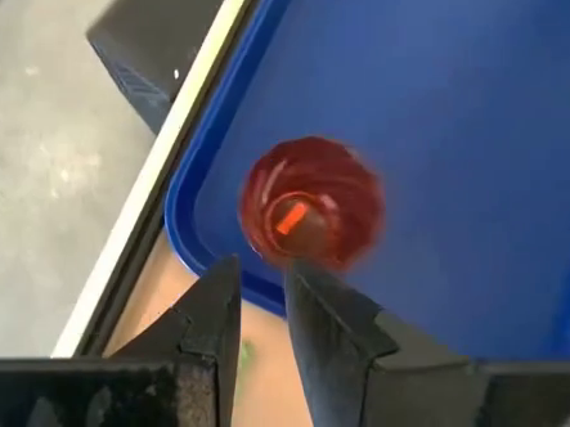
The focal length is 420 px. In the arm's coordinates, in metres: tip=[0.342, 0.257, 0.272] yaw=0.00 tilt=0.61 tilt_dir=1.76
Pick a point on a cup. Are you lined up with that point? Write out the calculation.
Cup: pixel (312, 208)
Going straight down, the gripper lands at: (279, 296)
Offset right in the picture ≈ 0.024 m
Offset up in the picture ≈ 0.052 m
Picture right, in the arm's axes = (cos(yaw), sin(yaw)) = (cos(0.00), sin(0.00)) = (1.000, 0.000)
Picture up, in the arm's axes = (-sin(yaw), cos(yaw)) = (0.000, 1.000)
Move = offset right × picture right + offset up × picture up = 0.024 × (1.000, 0.000) + 0.052 × (0.000, 1.000) = (0.024, 0.052) m
Goal = tip + move = (0.342, 0.257) + (0.024, 0.052) = (0.366, 0.309) m
Length of the move = √(0.024² + 0.052²) = 0.057 m
Lined up (within 0.02 m)? 0.057 ≥ 0.02, so no
